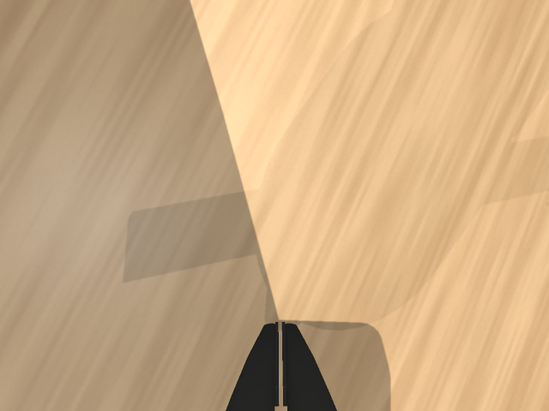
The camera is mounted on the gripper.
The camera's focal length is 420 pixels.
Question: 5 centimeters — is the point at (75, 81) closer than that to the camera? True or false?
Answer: false

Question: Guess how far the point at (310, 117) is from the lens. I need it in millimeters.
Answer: roughly 133 millimeters

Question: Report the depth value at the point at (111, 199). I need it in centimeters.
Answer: roughly 11.9 centimeters

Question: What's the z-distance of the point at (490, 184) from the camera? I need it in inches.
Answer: roughly 5.8 inches

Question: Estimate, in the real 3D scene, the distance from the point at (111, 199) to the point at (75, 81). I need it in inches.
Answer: roughly 1.3 inches

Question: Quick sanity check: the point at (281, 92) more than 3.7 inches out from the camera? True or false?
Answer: true

